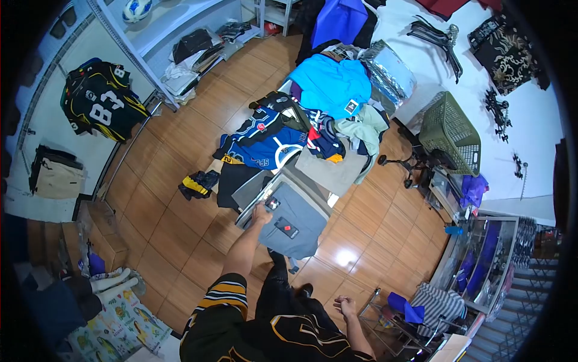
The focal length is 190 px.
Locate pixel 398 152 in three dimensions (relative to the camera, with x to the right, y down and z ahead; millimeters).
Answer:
(1073, -310, 1508)

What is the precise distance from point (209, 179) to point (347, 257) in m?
1.257

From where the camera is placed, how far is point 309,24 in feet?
2.504

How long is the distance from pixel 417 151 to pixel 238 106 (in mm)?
1540

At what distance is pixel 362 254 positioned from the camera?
144.8 centimetres

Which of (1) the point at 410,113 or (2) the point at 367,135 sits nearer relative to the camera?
(2) the point at 367,135

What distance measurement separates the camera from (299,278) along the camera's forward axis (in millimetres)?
1389

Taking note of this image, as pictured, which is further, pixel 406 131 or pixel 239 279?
pixel 406 131

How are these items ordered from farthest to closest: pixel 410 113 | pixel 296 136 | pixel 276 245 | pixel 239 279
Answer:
pixel 410 113
pixel 296 136
pixel 276 245
pixel 239 279

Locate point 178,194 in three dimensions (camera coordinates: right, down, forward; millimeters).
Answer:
(-870, 72, 1321)

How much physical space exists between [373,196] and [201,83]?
187.0 centimetres

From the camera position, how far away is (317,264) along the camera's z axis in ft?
4.663

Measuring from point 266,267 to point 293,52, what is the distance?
2027mm

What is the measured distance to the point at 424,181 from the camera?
4.549 feet

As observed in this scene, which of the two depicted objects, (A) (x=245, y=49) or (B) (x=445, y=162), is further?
(A) (x=245, y=49)

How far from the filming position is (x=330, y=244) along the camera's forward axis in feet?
4.763

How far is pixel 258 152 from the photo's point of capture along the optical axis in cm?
88.5

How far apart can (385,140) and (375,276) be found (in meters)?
1.308

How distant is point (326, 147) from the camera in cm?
96.7

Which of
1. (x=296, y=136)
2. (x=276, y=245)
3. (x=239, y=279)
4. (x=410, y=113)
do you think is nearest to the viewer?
(x=239, y=279)

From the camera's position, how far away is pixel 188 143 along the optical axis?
4.467 feet

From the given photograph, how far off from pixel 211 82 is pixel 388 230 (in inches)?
84.78

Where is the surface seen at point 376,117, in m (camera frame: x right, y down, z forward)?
(0.521, -0.393, 0.919)
